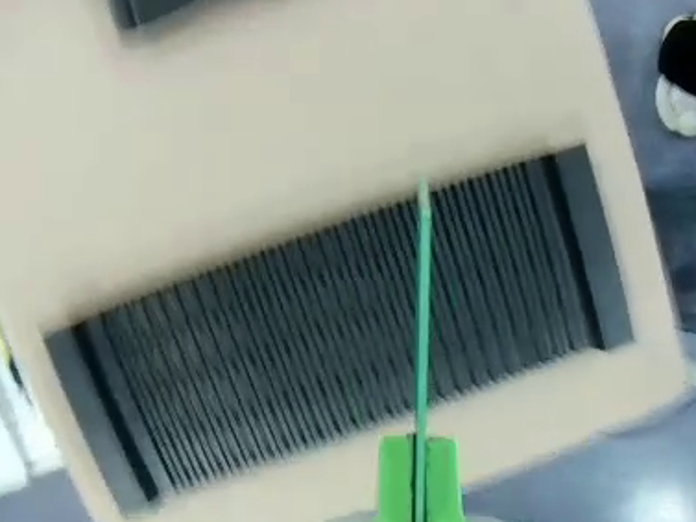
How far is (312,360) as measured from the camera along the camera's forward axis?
1.814 ft

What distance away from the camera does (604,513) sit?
1556 millimetres

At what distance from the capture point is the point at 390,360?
0.56m

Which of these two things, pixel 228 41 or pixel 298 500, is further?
pixel 298 500

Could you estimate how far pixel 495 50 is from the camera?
55.1 centimetres

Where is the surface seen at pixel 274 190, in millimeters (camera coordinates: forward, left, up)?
(559, 63, 60)

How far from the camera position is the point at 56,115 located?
1.780 feet

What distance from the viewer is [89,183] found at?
21.70 inches

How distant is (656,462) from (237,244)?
1.44m

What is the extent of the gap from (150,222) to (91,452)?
0.22m

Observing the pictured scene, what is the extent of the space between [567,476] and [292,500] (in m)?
1.18

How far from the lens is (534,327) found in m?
0.55

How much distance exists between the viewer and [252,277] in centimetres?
54.4

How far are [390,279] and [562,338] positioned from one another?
0.528 ft

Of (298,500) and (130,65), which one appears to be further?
(298,500)

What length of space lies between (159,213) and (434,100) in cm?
25.5

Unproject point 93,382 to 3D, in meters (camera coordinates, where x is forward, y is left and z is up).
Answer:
(0.526, 0.217, -0.100)

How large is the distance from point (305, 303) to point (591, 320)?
0.25 metres

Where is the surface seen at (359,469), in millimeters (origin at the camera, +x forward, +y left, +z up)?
(583, -8, -190)

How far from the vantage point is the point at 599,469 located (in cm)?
154.4
